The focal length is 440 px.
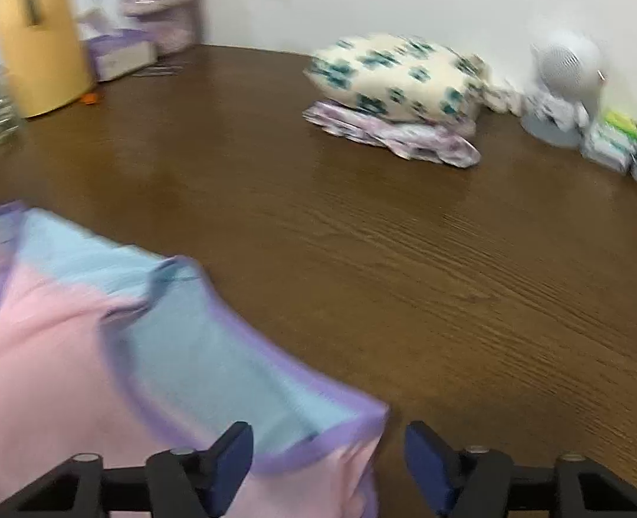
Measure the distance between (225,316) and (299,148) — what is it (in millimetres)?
212

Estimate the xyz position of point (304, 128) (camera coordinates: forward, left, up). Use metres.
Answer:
(0.453, 0.015, 0.139)

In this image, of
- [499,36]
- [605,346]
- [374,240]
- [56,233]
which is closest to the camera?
[605,346]

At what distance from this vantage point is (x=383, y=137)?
1.330 ft

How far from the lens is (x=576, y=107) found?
414mm

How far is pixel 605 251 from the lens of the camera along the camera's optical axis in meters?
0.31

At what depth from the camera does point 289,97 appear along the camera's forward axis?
20.27 inches

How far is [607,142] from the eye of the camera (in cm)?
39.8

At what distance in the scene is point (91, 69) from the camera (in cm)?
62.5

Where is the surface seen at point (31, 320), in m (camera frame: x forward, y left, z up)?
(0.279, 0.216, -0.038)

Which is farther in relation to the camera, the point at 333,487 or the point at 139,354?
the point at 139,354

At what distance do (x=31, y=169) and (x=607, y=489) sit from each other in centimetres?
59.9

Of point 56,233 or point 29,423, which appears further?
point 56,233

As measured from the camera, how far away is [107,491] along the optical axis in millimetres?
71

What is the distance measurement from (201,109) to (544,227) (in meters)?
0.41

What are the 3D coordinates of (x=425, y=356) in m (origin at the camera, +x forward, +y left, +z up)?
(0.249, -0.063, -0.056)

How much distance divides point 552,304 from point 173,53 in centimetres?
73.6

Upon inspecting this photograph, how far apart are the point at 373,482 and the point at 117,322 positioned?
0.19 meters

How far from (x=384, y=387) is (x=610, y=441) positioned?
142mm

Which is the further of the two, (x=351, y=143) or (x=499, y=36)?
(x=499, y=36)

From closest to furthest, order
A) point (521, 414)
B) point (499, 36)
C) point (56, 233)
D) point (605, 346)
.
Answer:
point (521, 414)
point (605, 346)
point (56, 233)
point (499, 36)

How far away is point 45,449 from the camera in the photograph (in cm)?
20.7

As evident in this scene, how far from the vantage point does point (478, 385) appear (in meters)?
0.23
